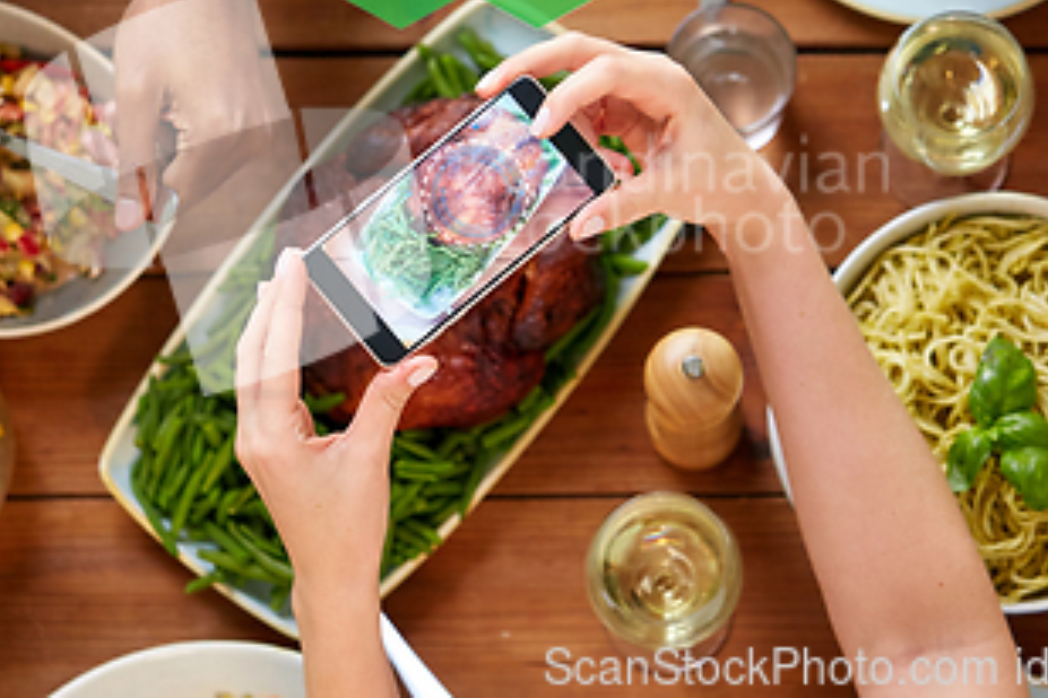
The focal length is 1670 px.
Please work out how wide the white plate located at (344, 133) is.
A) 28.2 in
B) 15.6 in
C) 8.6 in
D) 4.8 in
C)
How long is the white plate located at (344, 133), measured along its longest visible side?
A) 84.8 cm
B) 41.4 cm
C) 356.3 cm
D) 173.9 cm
B)
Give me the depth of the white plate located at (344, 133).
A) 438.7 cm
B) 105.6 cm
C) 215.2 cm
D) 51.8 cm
B)
